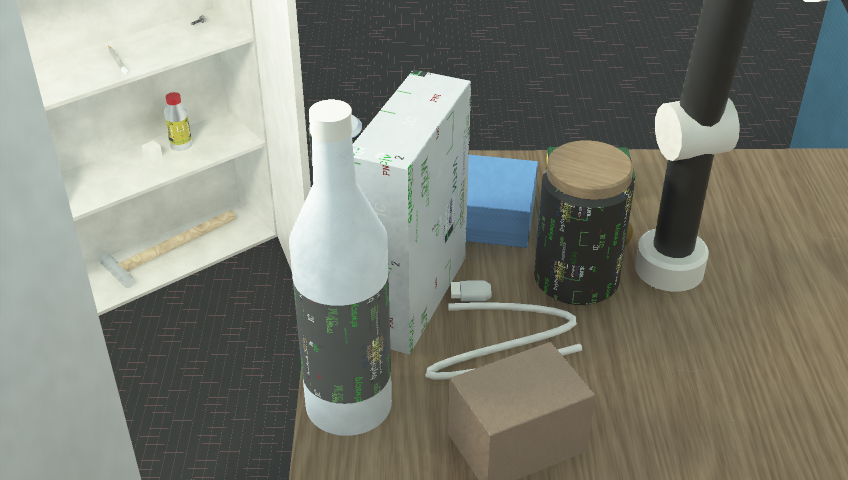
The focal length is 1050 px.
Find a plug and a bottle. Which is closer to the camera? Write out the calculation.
Plug: at (471, 290), depth ≈ 103.0 cm
Bottle: at (341, 286), depth ≈ 79.6 cm
Compare the depths: 79.6 < 103.0
Answer: bottle
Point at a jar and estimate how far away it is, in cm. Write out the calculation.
Position in the image: (583, 222)
Opposite edges: (577, 304), (591, 141)
Size in pixels = sqrt((591 - 577)^2 + (304 - 141)^2) = 164 px
Actual size ≈ 15.8 cm
Distance = focal length * actual size / size in pixels = 1050 * 15.8 / 164 = 101.2 cm
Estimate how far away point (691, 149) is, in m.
0.943
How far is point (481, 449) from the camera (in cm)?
83.7
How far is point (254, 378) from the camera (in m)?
2.036
